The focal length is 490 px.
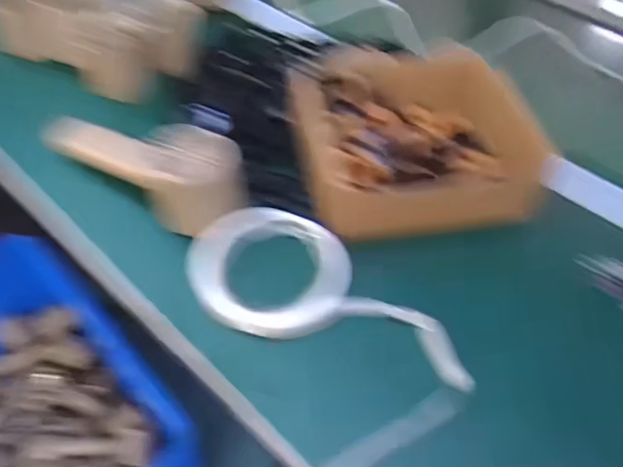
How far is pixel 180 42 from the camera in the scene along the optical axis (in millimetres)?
463

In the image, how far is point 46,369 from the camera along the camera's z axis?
86.5 centimetres

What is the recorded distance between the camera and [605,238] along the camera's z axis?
372 millimetres

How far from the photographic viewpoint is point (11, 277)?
868 mm

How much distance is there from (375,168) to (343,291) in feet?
0.339

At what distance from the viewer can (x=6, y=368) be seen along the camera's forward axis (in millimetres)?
866

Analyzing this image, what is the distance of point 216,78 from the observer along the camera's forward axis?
48.1 centimetres

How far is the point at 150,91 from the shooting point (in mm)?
478

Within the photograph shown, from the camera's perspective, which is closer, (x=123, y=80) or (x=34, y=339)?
(x=123, y=80)

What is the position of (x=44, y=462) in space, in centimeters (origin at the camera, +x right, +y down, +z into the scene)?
(-42.5, 36.5, 78.3)

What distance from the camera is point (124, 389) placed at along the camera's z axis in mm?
857

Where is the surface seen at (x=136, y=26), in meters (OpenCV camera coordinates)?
(-0.160, -0.190, 0.449)

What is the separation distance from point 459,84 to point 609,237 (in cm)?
17.4

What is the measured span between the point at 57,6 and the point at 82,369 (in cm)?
63.3

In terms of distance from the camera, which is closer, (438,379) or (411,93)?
(438,379)

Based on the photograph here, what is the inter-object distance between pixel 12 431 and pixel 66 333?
6.77 inches

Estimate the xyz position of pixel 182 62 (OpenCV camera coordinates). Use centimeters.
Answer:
(-12.4, -16.5, 47.2)

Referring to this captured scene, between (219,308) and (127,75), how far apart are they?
0.902 feet

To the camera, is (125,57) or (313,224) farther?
(125,57)

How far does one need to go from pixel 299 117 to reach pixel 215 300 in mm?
161

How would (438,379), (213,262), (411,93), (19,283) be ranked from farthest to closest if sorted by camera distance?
(19,283) > (411,93) > (213,262) > (438,379)

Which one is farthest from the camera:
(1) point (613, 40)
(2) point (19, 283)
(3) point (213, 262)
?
(1) point (613, 40)

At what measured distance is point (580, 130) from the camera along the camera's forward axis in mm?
1353
